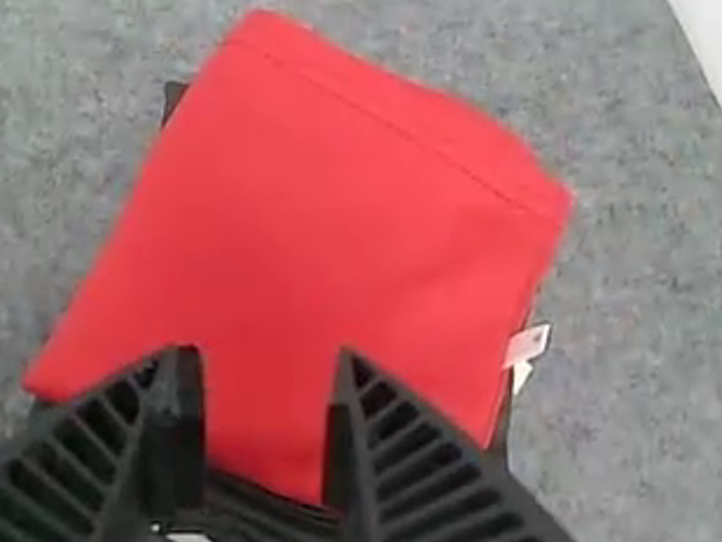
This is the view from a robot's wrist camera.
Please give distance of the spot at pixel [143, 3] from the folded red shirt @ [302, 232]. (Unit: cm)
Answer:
14.6 cm
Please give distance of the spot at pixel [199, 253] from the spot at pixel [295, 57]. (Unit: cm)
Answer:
8.9 cm
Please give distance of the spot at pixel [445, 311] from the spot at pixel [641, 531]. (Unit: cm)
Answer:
13.2 cm
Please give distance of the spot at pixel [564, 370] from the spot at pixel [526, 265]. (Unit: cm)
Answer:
7.7 cm
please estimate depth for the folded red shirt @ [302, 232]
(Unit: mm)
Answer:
354 mm
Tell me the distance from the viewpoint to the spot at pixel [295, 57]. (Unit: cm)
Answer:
38.1 cm
